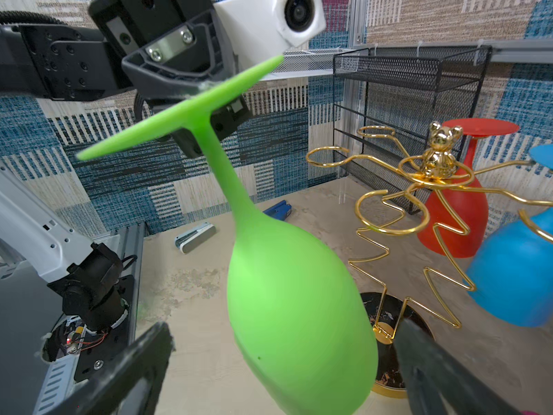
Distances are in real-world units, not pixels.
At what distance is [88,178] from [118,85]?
1.815 feet

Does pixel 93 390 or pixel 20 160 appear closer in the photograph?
pixel 93 390

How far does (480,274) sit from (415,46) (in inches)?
19.65

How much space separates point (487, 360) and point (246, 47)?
515 millimetres

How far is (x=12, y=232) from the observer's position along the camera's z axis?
0.328 metres

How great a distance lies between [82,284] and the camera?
0.376 meters

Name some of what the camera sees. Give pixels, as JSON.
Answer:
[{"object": "green wine glass", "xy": [297, 305]}]

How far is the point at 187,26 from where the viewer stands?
14.4cm

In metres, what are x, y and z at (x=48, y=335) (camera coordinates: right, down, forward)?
(-0.420, 0.221, 0.447)

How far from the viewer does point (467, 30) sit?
1.502 ft

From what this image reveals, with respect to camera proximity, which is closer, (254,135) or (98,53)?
(98,53)

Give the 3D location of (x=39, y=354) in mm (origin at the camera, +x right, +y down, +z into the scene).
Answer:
(-412, 241, 422)

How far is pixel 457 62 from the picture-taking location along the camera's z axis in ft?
1.488

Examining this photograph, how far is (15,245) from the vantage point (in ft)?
1.103

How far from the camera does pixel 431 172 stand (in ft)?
0.741

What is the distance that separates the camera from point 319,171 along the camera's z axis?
35.76 inches
